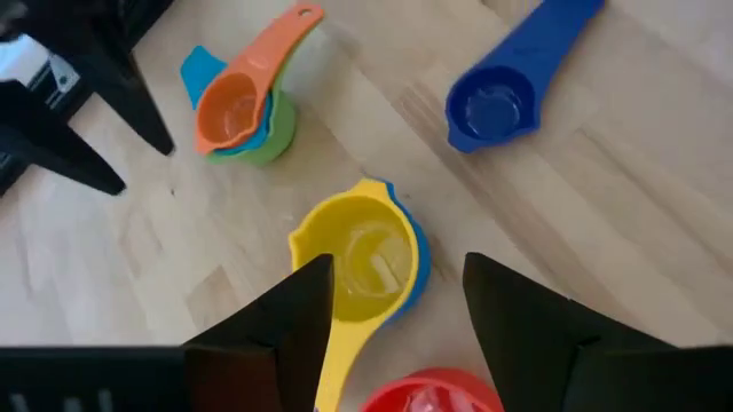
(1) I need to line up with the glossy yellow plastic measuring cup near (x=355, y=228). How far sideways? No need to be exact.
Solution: Left by 2cm.
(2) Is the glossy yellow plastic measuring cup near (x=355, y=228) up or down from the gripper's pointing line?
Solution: Down.
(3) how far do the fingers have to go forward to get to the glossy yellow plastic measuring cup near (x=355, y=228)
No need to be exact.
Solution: 12cm.
